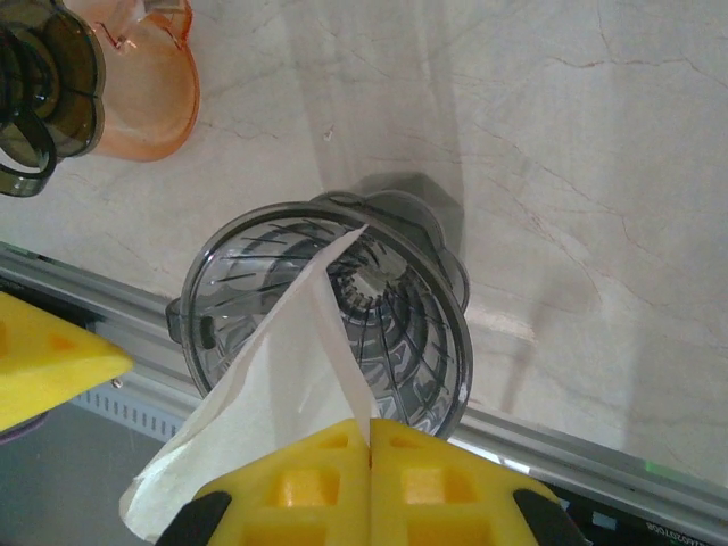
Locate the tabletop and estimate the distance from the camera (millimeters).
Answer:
[592, 148], 260 millimeters

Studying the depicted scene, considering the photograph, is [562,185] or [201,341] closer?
[201,341]

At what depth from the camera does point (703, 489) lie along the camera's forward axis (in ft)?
1.028

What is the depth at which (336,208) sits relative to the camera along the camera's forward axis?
0.449ft

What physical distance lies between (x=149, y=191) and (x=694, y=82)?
1.196 ft

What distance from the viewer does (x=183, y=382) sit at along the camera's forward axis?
40.9 centimetres

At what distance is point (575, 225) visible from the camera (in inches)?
10.91

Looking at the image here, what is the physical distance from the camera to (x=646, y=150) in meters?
0.253

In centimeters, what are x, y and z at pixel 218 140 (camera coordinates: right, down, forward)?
(-10.0, -9.7, 32.1)

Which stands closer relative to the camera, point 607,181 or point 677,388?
point 607,181

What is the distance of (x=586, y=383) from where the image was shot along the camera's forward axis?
1.013 ft

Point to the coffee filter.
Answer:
(294, 381)

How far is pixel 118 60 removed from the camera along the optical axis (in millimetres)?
257

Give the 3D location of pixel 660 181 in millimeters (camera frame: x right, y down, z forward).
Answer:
(175, -54, 257)

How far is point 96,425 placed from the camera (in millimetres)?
462

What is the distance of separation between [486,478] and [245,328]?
126 millimetres

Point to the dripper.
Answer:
(421,341)

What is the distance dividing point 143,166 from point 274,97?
0.124 meters

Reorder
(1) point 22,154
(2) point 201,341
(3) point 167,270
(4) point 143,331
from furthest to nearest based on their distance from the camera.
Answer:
(4) point 143,331 → (3) point 167,270 → (1) point 22,154 → (2) point 201,341

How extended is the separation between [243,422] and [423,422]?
0.232 ft
